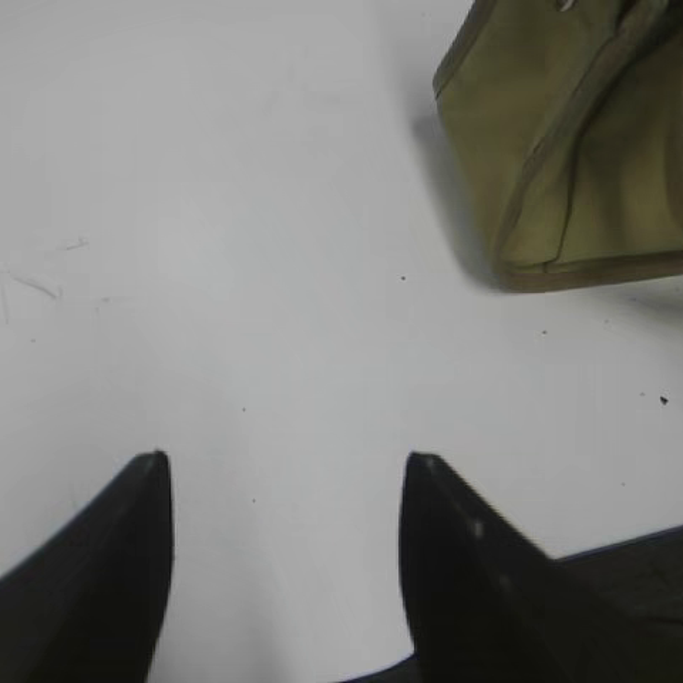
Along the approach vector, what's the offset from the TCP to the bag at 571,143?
218 mm.
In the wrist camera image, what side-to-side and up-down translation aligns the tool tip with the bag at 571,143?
129 mm right, 33 mm up.
